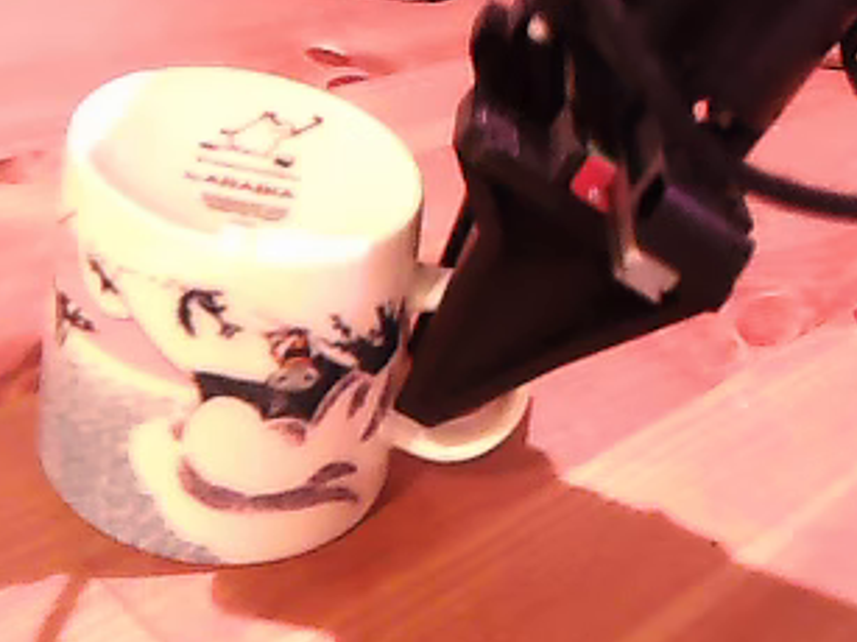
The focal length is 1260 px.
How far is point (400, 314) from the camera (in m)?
0.276
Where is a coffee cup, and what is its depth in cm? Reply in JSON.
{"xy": [233, 316], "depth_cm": 24.6}
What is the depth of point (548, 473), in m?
0.343
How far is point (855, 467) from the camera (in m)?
0.383
